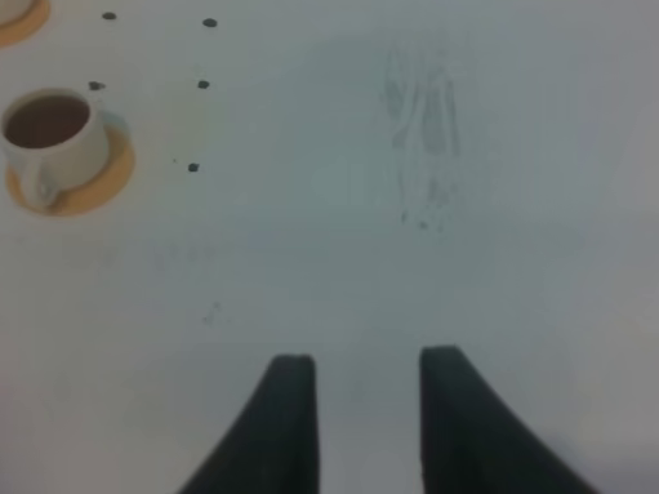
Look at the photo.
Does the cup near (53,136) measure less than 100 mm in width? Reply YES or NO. YES
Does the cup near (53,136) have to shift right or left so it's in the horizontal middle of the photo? right
